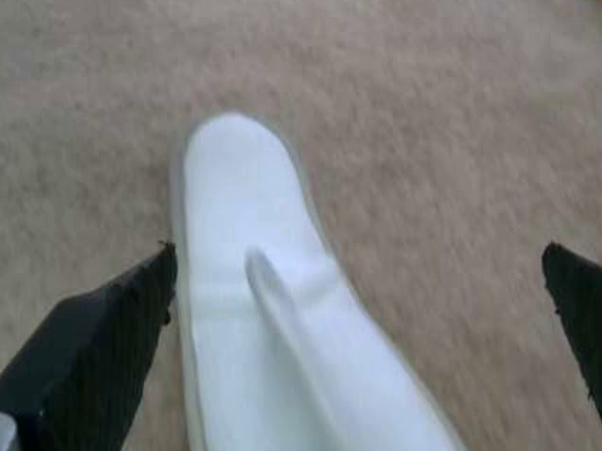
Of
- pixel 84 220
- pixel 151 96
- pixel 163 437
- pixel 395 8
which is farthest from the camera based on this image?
pixel 395 8

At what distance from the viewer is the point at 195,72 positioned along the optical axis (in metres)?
0.39

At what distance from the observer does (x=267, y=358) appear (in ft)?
0.71

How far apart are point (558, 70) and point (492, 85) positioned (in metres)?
0.10

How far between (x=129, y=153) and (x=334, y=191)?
5.57 inches

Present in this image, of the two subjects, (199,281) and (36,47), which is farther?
(36,47)

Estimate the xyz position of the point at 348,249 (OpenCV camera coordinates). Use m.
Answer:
(0.029, 0.012, 0.283)

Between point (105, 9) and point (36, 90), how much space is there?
0.12 m

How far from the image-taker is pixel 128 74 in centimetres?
38.1

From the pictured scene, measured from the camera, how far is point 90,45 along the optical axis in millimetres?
402

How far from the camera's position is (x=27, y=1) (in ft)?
1.43

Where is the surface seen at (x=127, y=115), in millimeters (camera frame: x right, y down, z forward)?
(-126, -60, 347)

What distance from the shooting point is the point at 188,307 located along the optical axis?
9.32 inches

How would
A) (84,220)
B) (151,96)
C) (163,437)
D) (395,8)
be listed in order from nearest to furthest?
(163,437), (84,220), (151,96), (395,8)

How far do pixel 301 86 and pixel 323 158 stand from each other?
0.08 m

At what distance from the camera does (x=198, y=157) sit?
0.30 metres

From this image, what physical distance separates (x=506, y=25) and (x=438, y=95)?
0.18 metres

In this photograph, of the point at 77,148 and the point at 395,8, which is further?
the point at 395,8

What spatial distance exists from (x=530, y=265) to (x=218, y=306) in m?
0.20

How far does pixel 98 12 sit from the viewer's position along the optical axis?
17.20 inches

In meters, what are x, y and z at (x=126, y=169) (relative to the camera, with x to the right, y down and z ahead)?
(-0.114, -0.027, 0.311)

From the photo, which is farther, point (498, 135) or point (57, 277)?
point (498, 135)

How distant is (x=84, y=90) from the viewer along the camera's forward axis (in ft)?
1.18
